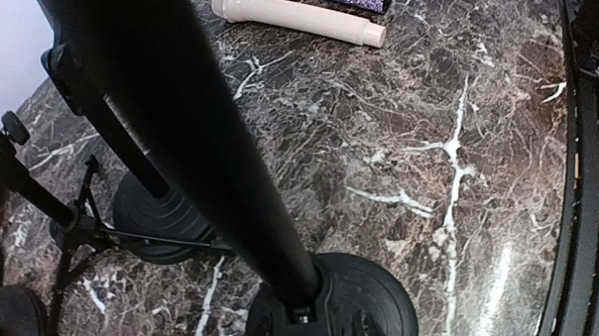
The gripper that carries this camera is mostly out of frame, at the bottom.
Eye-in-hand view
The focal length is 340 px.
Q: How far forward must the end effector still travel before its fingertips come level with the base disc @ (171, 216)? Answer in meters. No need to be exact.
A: About 0.14 m
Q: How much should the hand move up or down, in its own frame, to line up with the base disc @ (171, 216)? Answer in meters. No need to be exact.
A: Down by 0.06 m
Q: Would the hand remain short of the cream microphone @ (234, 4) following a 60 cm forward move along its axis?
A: No
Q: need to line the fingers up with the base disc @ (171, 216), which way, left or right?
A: Left
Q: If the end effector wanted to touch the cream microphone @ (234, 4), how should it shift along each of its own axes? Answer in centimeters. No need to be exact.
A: Left by 10 cm / up by 9 cm / forward by 38 cm
